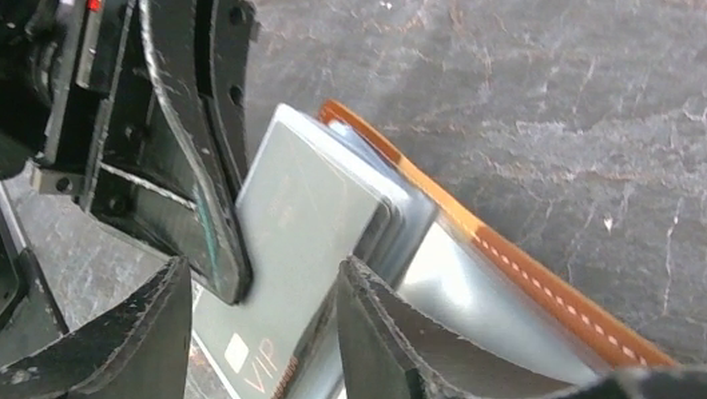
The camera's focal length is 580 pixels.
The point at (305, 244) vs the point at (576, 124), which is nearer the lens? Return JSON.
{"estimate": "point at (305, 244)"}
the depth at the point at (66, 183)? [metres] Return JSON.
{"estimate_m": 0.218}
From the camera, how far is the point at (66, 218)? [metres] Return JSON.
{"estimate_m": 0.434}
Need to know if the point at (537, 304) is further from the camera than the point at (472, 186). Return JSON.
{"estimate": false}
